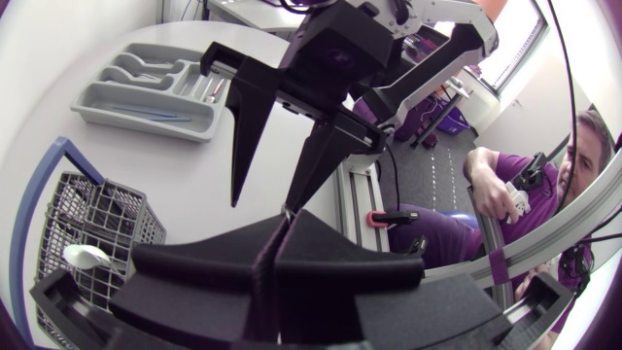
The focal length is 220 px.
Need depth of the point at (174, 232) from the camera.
That's 11.1 in.
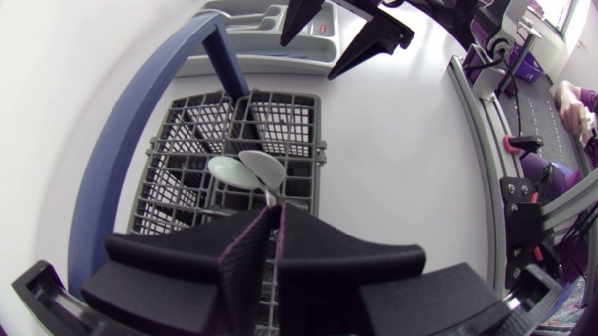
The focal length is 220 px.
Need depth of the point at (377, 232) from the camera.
That's 9.8 in.
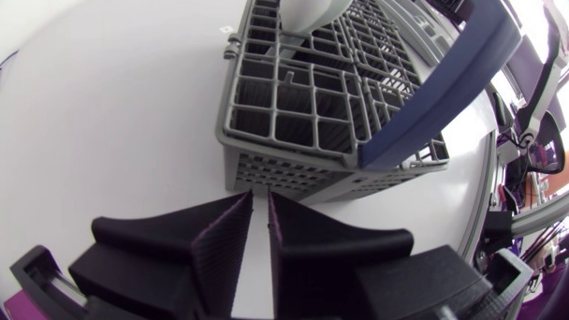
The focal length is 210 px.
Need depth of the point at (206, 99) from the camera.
That's 8.6 in.
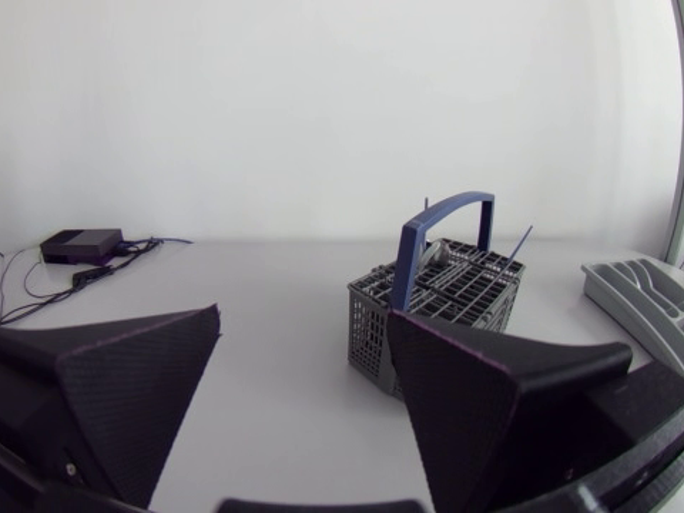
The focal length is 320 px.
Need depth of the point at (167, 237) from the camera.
That's 30.1 in.
